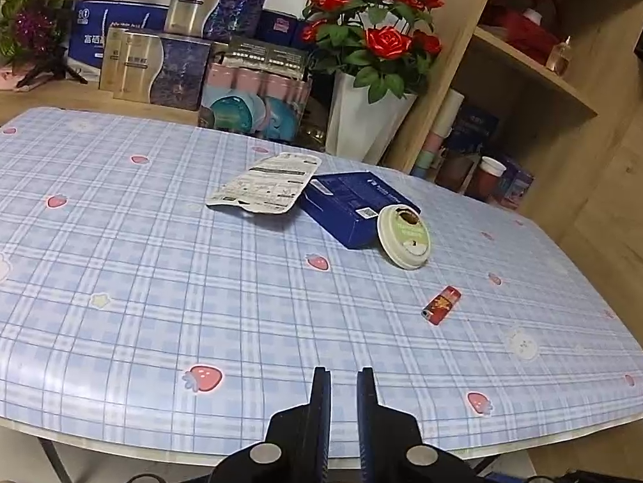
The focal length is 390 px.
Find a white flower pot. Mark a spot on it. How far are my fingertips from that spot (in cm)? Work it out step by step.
Where the fingertips would meet: pixel (339, 379), depth ≈ 13.1 cm
White flower pot: pixel (362, 127), depth ≈ 75.6 cm
Ahead = object depth - fingertip depth = 75.6 - 13.1 = 62.5 cm
Right of the fingertips ≈ 4.5 cm
Down from the fingertips ≈ -33.6 cm
Straight-line distance = sqrt(ahead^2 + right^2 + down^2) = sqrt(62.5^2 + 4.5^2 + (-33.6)^2) = 71.1 cm
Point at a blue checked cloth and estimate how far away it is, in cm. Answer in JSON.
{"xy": [64, 283], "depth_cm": 28.9}
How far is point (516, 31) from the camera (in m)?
0.79
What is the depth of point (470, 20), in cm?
61.0
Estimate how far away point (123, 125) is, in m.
0.57
